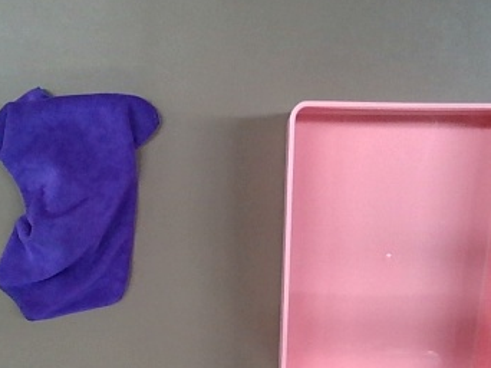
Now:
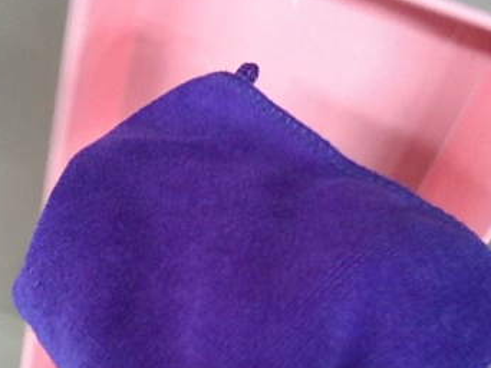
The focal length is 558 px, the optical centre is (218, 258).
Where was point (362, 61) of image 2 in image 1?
[427, 157]
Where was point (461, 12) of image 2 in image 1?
[485, 109]
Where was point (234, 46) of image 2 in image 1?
[348, 173]
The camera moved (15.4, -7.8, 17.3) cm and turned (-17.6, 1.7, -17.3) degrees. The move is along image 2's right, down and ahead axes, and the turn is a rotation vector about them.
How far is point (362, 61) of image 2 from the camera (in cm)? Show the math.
In image 1: (427, 157)
Lens distortion: small
With the camera's turn undone = (427, 157) rotated by (17.6, -1.7, 17.3) degrees = (476, 42)
Disparity in x = 476 − 362 = 114 px
Pixels from centre = 476 − 218 = 258 px
Depth = (focal length × move right − pixels from centre × move ahead) / disparity = (558 × 15.4 − 258 × 17.3) / 114 = (8593.2 − 4463.4) / 114 = 4129.8 / 114 = 36.2 cm
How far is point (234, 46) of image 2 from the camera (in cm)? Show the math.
In image 1: (348, 173)
Lens distortion: small
With the camera's turn undone = (348, 173) rotated by (17.6, -1.7, 17.3) degrees = (390, 33)
Disparity in x = 390 − 234 = 156 px
Pixels from centre = 390 − 218 = 172 px
Depth = (focal length × move right − pixels from centre × move ahead) / disparity = (558 × 15.4 − 172 × 17.3) / 156 = (8593.2 − 2975.6) / 156 = 5617.6 / 156 = 36.0 cm
